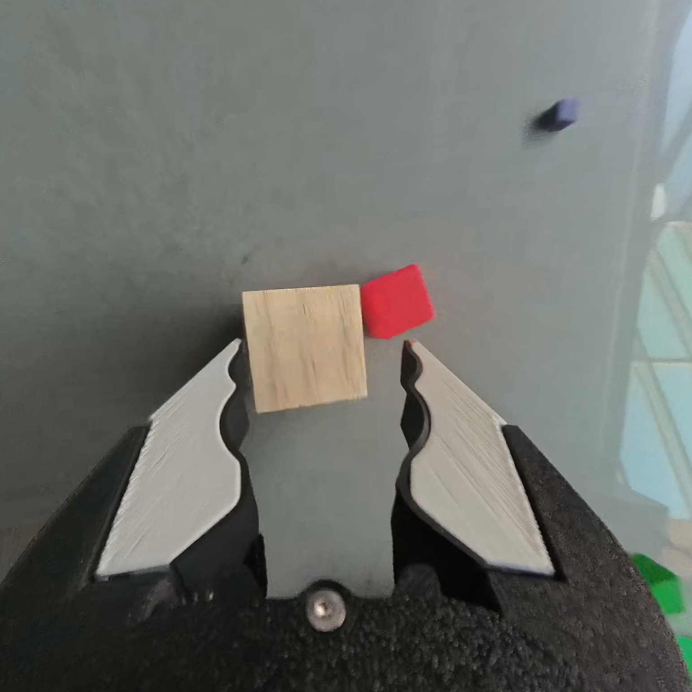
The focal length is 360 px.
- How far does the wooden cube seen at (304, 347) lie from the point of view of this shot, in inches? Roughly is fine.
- The camera is 6 inches from the wooden cube seen at (304, 347).
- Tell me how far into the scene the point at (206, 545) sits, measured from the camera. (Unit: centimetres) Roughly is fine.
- 6 centimetres from the camera.
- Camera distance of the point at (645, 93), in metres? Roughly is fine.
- Roughly 0.23 metres from the viewpoint.
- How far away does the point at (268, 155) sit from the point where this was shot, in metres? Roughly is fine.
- Approximately 0.20 metres.
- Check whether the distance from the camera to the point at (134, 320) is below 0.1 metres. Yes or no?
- No.
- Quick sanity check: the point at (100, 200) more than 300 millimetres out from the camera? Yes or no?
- No.
